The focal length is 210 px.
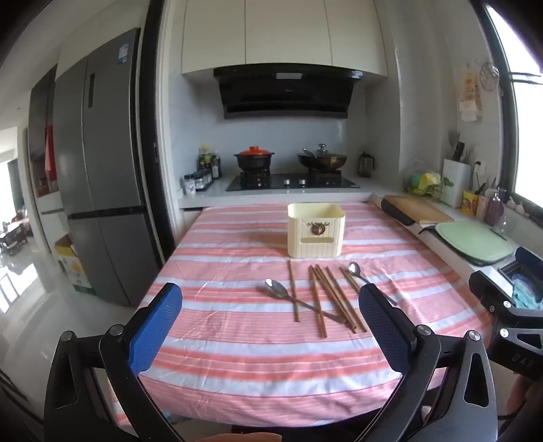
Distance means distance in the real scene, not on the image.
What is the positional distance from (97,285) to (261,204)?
4.701 ft

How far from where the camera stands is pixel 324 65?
0.910m

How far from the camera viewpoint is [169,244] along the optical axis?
102.1cm

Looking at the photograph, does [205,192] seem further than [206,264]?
Yes

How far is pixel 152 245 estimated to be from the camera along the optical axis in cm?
103.0

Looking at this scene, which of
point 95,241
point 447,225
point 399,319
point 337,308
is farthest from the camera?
point 95,241

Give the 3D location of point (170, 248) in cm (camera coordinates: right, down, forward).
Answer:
(-53.4, 12.3, 103.0)

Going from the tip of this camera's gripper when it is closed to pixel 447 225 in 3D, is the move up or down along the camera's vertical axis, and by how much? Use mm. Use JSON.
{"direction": "up", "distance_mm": 31}

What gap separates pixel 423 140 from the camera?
92.2 centimetres

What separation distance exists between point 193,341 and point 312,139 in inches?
57.02

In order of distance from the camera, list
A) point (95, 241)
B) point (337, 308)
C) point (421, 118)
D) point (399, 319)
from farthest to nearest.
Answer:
point (95, 241)
point (421, 118)
point (337, 308)
point (399, 319)

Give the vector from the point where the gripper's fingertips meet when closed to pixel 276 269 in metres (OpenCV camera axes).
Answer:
(0.018, 0.081, 0.414)

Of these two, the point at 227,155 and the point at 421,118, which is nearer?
the point at 421,118

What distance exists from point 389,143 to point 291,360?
4.253 feet

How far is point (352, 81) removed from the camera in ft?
3.361

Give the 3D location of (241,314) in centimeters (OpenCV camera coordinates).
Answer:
(-5.7, 18.3, 39.9)

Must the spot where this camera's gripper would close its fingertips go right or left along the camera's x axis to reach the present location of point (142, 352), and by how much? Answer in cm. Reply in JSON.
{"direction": "left", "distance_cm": 5.3}

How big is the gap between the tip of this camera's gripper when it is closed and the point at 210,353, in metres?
0.275

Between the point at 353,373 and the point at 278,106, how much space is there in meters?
1.422

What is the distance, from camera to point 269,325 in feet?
1.215

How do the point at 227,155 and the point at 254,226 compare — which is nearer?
the point at 254,226

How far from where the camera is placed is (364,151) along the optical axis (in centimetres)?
134.6

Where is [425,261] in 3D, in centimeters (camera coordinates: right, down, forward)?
(47.6, 11.1, 50.7)

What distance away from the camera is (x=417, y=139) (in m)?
0.942

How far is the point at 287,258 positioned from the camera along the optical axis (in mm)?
589

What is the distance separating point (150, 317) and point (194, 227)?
75.6cm

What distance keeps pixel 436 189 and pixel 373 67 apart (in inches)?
31.71
